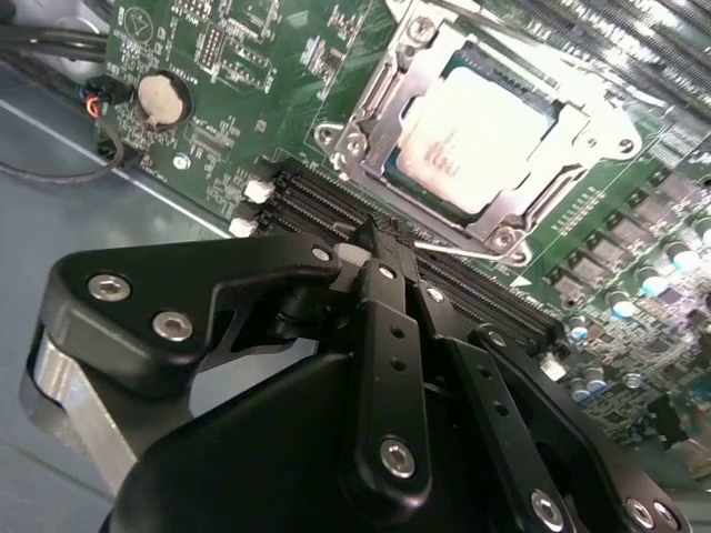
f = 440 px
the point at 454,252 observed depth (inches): 7.5
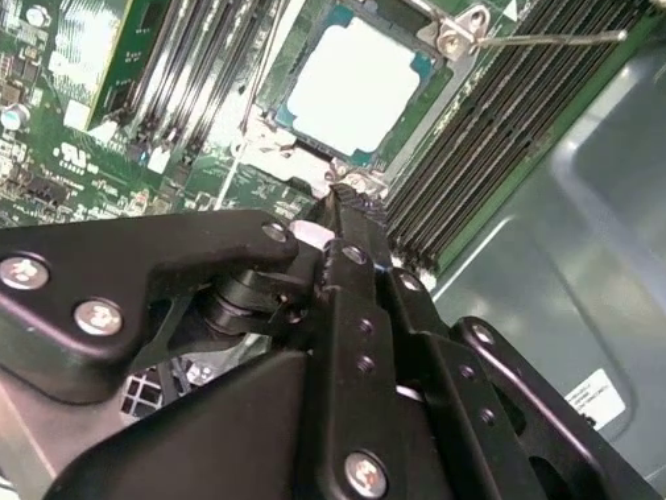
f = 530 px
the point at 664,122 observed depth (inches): 7.5
